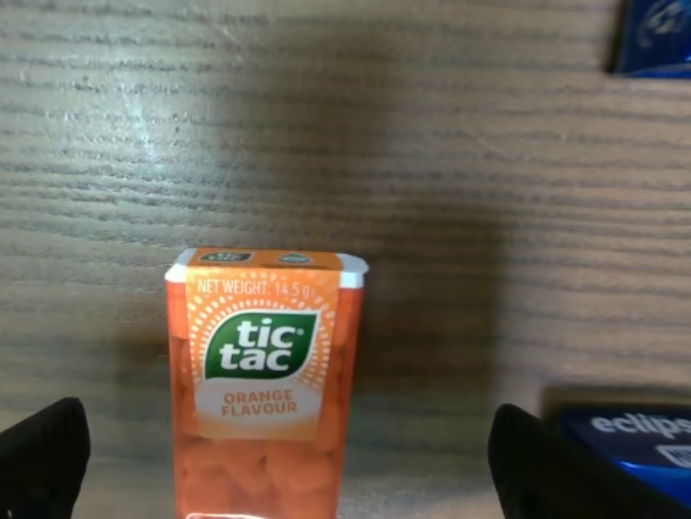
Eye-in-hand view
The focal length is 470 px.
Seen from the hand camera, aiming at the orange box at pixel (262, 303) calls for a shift up.
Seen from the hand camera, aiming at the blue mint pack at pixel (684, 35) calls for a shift up.
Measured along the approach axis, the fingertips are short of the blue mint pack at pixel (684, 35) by 2.8 cm.
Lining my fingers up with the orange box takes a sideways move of 0.3 cm left.
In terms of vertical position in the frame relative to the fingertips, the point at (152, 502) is further down.
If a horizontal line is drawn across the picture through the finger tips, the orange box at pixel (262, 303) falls above it.
